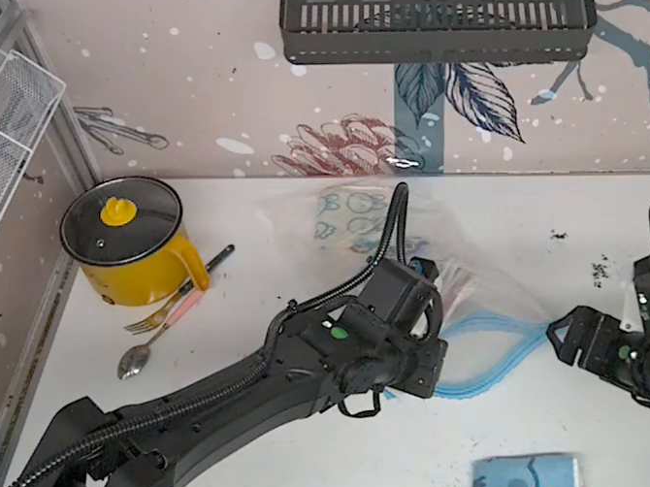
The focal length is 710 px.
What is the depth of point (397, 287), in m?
0.667
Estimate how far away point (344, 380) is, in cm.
61.6
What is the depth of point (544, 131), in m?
1.214
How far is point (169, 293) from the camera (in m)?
1.072
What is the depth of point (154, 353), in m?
1.018
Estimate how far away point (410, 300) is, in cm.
68.1
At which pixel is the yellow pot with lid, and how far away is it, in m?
(130, 243), 0.983 m
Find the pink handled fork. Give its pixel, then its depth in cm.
(142, 344), 101.3 cm
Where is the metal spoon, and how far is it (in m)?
(134, 360), 1.009 m
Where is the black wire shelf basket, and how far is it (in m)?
(338, 11), 0.956 m
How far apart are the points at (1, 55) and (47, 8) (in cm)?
14.2
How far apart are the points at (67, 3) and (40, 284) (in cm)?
44.6
